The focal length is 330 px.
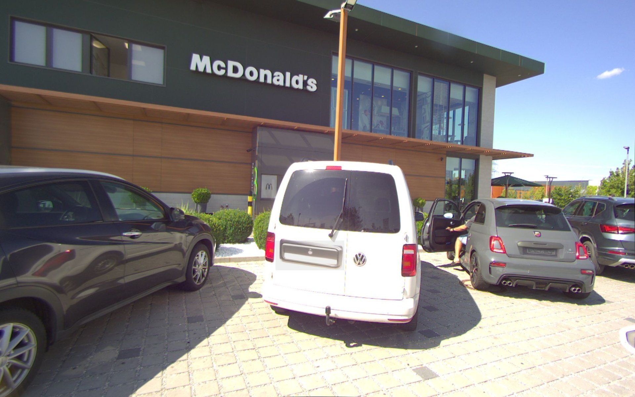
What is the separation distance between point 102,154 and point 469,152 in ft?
62.0

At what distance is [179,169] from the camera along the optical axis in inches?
519

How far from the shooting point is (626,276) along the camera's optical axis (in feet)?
21.6

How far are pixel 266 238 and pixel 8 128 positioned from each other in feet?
41.4

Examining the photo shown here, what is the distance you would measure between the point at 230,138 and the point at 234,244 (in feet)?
24.5

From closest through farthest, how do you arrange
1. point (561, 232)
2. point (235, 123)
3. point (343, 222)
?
point (343, 222), point (561, 232), point (235, 123)

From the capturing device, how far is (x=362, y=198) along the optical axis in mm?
3213

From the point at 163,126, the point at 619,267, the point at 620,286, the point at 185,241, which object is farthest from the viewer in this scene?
the point at 163,126

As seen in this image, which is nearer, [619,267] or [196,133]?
[619,267]

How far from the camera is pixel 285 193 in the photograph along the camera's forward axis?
3480 millimetres

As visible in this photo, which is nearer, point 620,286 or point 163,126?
point 620,286

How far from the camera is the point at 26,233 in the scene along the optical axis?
90.3 inches

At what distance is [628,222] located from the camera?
6.17 m

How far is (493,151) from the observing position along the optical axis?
19.8 metres

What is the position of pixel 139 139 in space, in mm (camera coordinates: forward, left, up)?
(12547, 6944, 2269)

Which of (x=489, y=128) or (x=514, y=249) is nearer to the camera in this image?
(x=514, y=249)

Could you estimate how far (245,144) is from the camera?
14203 mm

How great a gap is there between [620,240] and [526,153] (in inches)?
609

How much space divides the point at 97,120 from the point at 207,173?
4213 millimetres

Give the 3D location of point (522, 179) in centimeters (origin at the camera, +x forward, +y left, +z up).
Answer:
(2264, -1408, 145)

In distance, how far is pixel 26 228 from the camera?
7.97ft

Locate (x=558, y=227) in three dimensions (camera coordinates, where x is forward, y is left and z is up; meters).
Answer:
(4.90, -3.59, -0.38)

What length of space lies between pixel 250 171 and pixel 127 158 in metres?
4.68
